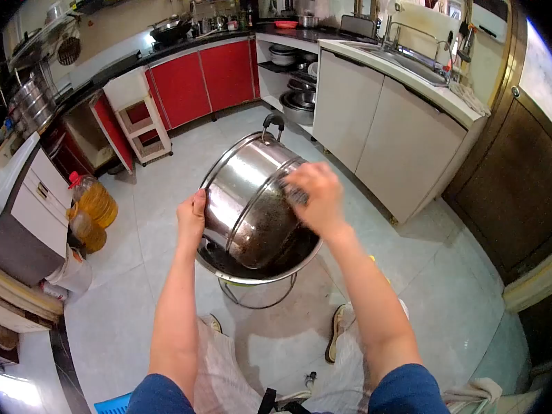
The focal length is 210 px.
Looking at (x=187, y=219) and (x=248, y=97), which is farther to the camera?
(x=248, y=97)

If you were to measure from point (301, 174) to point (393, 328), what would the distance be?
29.2cm

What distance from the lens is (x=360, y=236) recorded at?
992mm

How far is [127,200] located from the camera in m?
1.171

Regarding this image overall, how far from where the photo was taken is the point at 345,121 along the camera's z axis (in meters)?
0.996

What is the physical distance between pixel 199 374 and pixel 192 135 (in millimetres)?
1591

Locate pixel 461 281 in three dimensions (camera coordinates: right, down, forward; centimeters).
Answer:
(111.0, 42.4, 83.9)

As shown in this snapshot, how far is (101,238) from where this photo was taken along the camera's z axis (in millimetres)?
982

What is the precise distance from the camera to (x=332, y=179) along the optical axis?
34.2 centimetres

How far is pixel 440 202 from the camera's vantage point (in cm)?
111.1

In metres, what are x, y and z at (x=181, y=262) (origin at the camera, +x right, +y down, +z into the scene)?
(-0.175, 0.103, 0.357)

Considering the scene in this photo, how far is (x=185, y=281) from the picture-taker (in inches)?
13.76

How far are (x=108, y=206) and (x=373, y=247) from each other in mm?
1528

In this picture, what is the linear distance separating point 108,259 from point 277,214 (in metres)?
1.150

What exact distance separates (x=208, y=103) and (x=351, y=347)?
5.685ft

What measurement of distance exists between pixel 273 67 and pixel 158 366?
5.790 ft

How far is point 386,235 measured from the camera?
98.4cm

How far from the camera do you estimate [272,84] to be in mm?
1511

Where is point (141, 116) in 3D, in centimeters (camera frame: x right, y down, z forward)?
(-87.8, -61.4, 110.7)
